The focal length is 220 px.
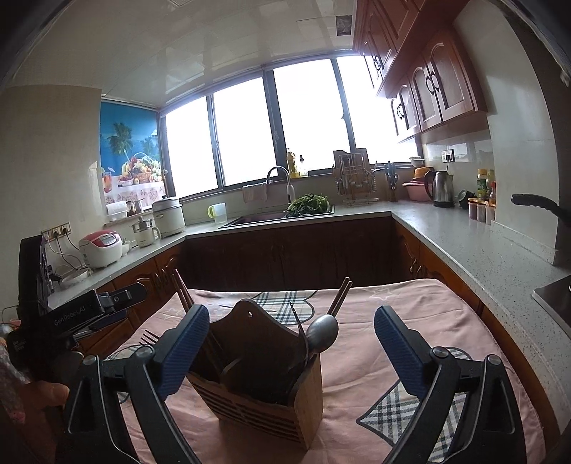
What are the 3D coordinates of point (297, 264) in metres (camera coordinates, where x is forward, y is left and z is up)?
(1.403, -0.049, -0.124)

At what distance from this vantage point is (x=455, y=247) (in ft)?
1.753

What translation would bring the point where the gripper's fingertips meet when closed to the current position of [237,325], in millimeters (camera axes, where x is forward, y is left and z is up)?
(97, 59, -53)

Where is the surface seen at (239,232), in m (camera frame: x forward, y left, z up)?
(1.416, 0.331, 0.079)

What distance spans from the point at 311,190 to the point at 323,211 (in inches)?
15.43

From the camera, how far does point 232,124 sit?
1.961m

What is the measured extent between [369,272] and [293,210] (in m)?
0.680

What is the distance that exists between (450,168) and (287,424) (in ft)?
5.557

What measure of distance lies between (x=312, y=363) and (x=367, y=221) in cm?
115.4

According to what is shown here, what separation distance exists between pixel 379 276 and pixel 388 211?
41.3cm

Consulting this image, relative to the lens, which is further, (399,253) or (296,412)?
(399,253)

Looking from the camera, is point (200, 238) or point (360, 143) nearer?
point (200, 238)

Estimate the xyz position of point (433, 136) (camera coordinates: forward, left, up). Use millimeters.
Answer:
(1128, -980, 742)

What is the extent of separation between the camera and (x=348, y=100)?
1681 millimetres

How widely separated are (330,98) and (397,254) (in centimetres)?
155.9

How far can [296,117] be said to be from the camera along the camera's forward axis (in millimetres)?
1832

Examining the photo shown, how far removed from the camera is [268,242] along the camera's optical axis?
55.00 inches

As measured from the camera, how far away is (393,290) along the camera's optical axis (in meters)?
0.499

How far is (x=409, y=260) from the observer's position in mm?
910

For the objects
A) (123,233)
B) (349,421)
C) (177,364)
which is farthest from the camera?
(123,233)

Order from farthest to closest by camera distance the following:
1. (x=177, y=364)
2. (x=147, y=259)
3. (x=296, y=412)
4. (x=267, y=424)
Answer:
(x=147, y=259), (x=267, y=424), (x=296, y=412), (x=177, y=364)

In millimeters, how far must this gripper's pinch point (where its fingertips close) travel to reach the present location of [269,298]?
460

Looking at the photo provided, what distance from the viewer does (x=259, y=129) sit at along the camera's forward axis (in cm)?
192.8

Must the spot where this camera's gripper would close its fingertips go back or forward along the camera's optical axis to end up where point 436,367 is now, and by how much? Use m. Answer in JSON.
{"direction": "back", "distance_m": 0.069}

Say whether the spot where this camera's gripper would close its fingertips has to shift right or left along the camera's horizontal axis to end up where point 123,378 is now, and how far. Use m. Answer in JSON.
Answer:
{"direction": "left", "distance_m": 0.062}

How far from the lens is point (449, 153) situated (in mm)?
1164

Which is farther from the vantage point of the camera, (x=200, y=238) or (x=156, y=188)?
(x=156, y=188)
